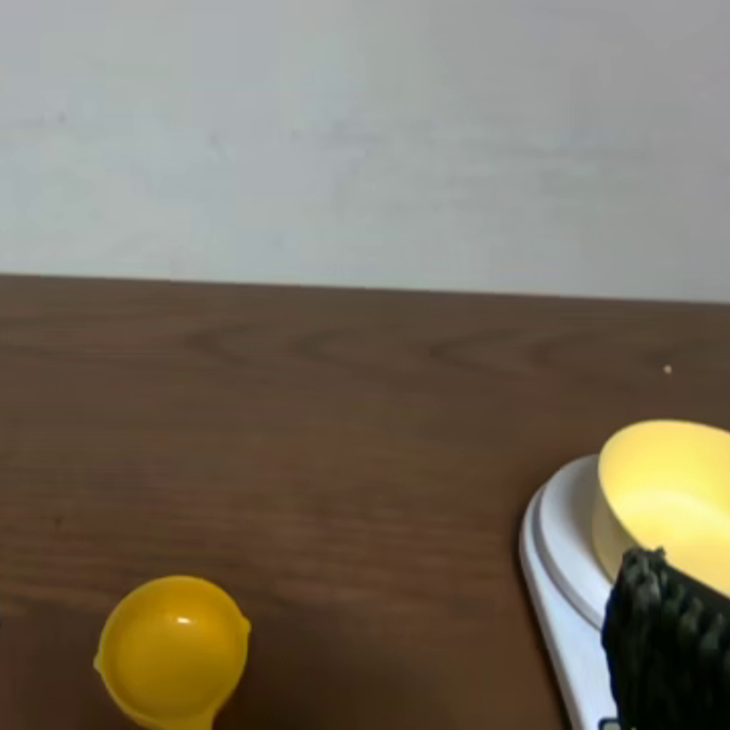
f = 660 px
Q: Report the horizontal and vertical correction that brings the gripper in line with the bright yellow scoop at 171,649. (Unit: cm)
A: left: 6.4 and down: 18.8
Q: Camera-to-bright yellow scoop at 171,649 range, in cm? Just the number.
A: 31.4
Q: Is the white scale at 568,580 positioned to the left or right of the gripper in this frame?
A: right
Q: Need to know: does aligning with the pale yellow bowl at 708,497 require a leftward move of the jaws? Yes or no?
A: No.
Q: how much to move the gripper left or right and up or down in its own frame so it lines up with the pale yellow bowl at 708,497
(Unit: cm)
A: right: 22.4 and down: 15.3
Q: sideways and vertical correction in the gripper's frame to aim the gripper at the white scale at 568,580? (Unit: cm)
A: right: 13.3 and down: 17.1
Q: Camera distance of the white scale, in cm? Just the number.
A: 33.0
